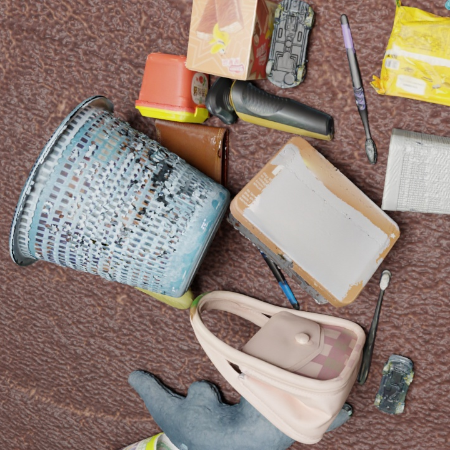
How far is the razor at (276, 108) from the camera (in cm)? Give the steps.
Edges: (205, 98), (333, 120)
Real span across the view ≈ 16.6 cm
Apparent span = √((333 - 205)² + (120 - 98)²) = 130 px
Focal length ≈ 570 px
Depth = focal length · real span / apparent span = 570 · 16.6 / 130 = 72.8 cm
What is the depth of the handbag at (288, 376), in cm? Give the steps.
Edges: (190, 319), (360, 362)
Real span across the view ≈ 22.9 cm
Apparent span = √((360 - 190)² + (362 - 319)²) = 175 px
Depth = focal length · real span / apparent span = 570 · 22.9 / 175 = 74.6 cm
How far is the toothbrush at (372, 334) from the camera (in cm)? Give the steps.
Edges: (387, 269), (360, 384)
Real span across the view ≈ 16.4 cm
Apparent span = √((387 - 360)² + (384 - 269)²) = 118 px
Depth = focal length · real span / apparent span = 570 · 16.4 / 118 = 79.2 cm
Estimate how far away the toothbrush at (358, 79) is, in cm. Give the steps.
Edges: (342, 14), (374, 163)
Real span across the view ≈ 19.2 cm
Apparent span = √((374 - 342)² + (163 - 14)²) = 152 px
Depth = focal length · real span / apparent span = 570 · 19.2 / 152 = 72.0 cm
